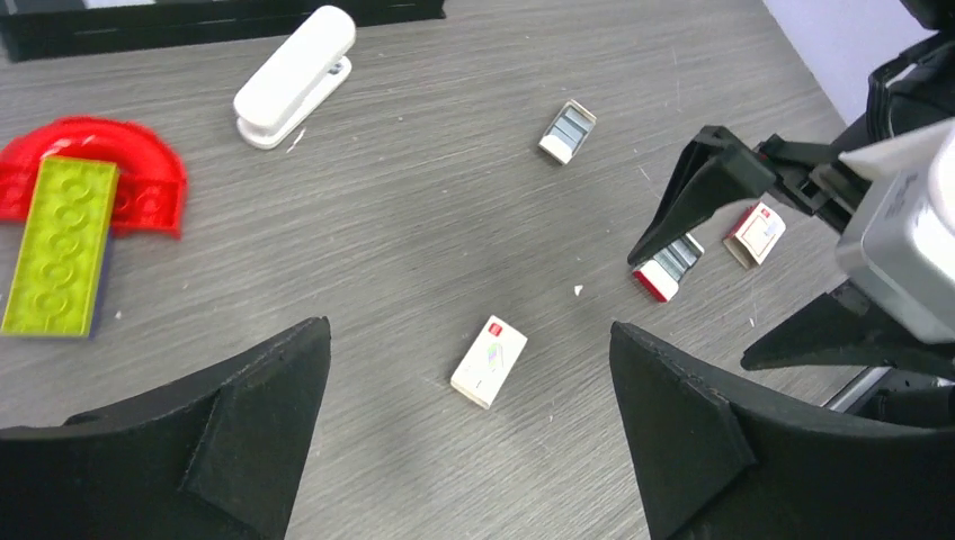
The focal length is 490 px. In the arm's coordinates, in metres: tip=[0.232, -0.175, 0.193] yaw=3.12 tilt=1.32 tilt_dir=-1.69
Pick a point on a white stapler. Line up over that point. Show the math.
White stapler: pixel (296, 79)
Spot straight below the gripper: (368, 415)
Gap right in the picture ≈ -0.074 m
Gap up in the picture ≈ 0.202 m
Picture right, in the arm's axes = (cos(yaw), sin(yaw)) = (cos(3.12), sin(3.12)) = (-1.000, 0.022)
Picture up, in the arm's axes = (-sin(yaw), cos(yaw)) = (-0.022, -1.000)
Move = gap right × picture right + gap up × picture up = -0.074 × (-1.000, 0.022) + 0.202 × (-0.022, -1.000) = (0.070, -0.204) m
Target = tip + move = (0.232, -0.175) + (0.070, -0.204) = (0.302, -0.379) m
Distance to move = √(0.070² + (-0.204)²) = 0.216 m
Lined up before moving (within 0.02 m)? 0.216 ≥ 0.02, so no
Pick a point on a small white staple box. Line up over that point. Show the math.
Small white staple box: pixel (496, 349)
Spot straight below the gripper: (368, 415)
Gap right in the picture ≈ 0.078 m
Gap up in the picture ≈ 0.045 m
Picture right, in the arm's axes = (cos(yaw), sin(yaw)) = (cos(3.12), sin(3.12)) = (-1.000, 0.022)
Picture up, in the arm's axes = (-sin(yaw), cos(yaw)) = (-0.022, -1.000)
Move = gap right × picture right + gap up × picture up = 0.078 × (-1.000, 0.022) + 0.045 × (-0.022, -1.000) = (-0.079, -0.043) m
Target = tip + move = (0.232, -0.175) + (-0.079, -0.043) = (0.153, -0.218) m
Distance to move = √((-0.079)² + (-0.043)²) = 0.090 m
Lined up before moving (within 0.02 m)? 0.090 ≥ 0.02, so no
